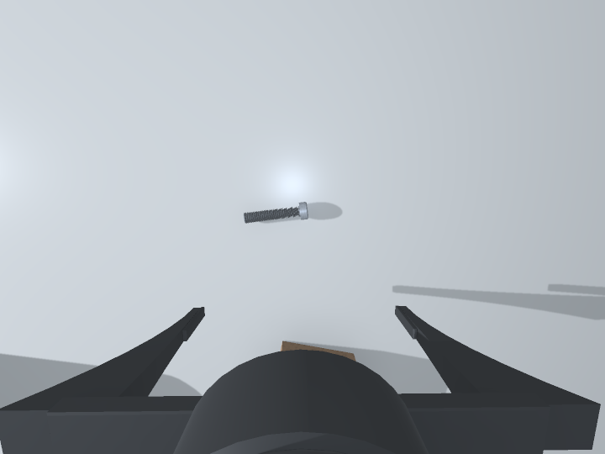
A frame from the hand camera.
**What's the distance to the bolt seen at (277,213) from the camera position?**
It's roughly 0.193 m from the lens.

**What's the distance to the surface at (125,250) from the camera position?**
It's roughly 0.204 m from the lens.

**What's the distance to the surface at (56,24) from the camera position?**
It's roughly 0.178 m from the lens.

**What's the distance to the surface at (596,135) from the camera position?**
It's roughly 0.198 m from the lens.

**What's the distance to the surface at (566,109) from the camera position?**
It's roughly 0.194 m from the lens.

